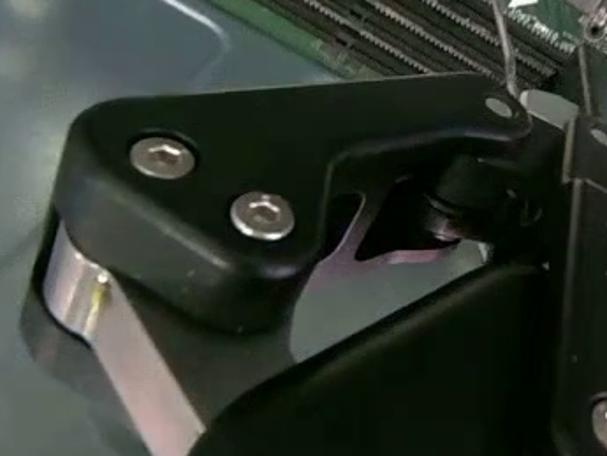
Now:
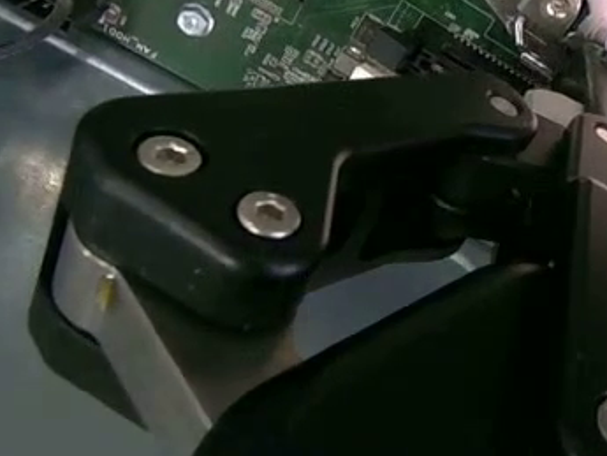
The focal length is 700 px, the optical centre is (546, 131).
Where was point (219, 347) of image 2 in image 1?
on the gripper
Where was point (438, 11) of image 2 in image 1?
out of view
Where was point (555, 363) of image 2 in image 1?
on the gripper
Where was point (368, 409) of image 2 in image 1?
on the gripper
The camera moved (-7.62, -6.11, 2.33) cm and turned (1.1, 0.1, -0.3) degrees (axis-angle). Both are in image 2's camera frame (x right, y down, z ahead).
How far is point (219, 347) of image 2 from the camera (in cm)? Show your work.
Same point in image 1: it moves with the camera, so can't triangulate
Depth: about 7.1 cm
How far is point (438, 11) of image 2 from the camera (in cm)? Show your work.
Same point in image 1: out of view, so can't triangulate
Depth: about 15.6 cm
